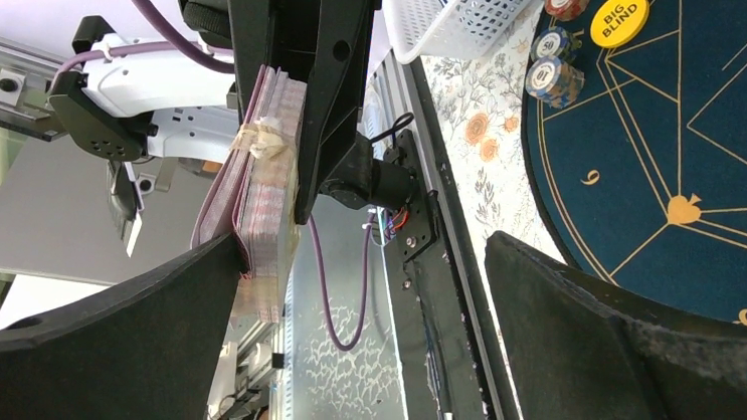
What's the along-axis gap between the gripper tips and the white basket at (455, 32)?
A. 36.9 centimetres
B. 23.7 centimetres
A.
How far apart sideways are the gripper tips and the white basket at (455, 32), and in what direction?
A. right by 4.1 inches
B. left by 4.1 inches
A.
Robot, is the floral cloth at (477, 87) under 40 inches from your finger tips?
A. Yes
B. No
A.
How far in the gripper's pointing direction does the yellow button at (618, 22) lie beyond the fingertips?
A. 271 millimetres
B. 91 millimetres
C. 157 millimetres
A.
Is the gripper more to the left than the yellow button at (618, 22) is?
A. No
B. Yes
B.
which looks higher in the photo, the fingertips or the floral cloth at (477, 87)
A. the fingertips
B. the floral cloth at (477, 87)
B.
